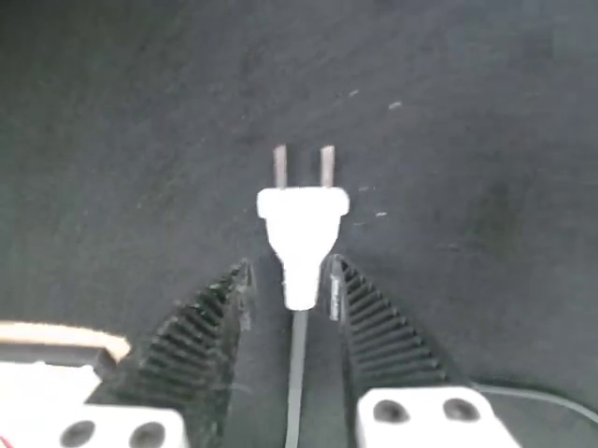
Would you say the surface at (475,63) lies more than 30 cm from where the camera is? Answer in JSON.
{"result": false}
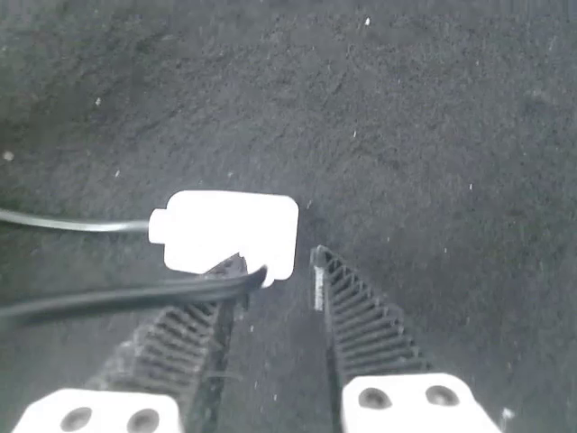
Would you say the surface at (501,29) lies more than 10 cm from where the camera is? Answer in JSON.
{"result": true}
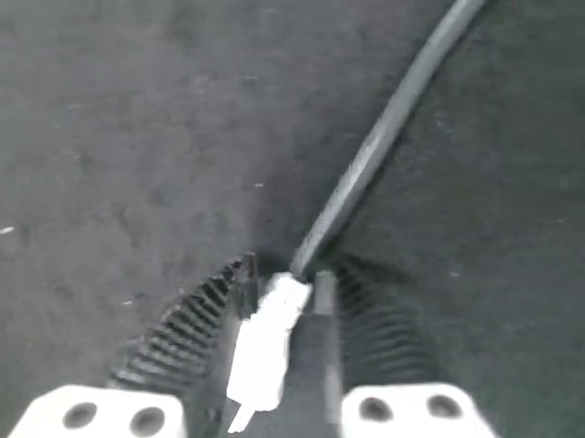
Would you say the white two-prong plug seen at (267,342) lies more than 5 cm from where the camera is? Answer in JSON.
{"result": true}
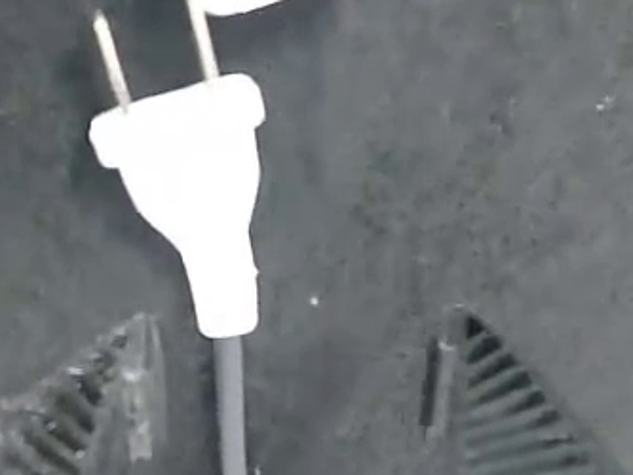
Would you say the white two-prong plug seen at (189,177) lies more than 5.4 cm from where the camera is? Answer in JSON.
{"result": true}
